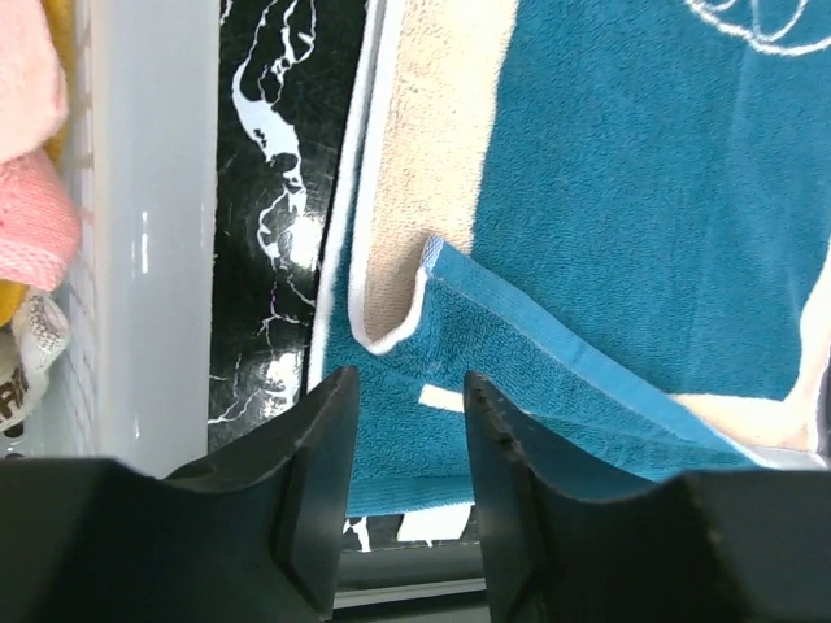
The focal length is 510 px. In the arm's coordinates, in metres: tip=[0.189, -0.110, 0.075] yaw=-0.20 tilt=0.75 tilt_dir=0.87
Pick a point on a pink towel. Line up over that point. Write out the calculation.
Pink towel: at (33, 81)
Going straight down, the gripper lands at: (357, 339)
Error right in the picture ≈ -0.081 m
Error up in the picture ≈ 0.073 m
Picture right, in the arm's axes = (cos(yaw), sin(yaw)) = (cos(-0.20), sin(-0.20)) = (0.980, -0.199)
Picture up, in the arm's axes = (-sin(yaw), cos(yaw)) = (0.199, 0.980)
Move = error right × picture right + error up × picture up = -0.081 × (0.980, -0.199) + 0.073 × (0.199, 0.980) = (-0.065, 0.088) m
New position = tip + move = (0.189, -0.110) + (-0.065, 0.088) = (0.124, -0.022) m
Distance to move = √((-0.065)² + 0.088²) = 0.109 m
Already lined up (within 0.02 m)? 0.109 ≥ 0.02, so no
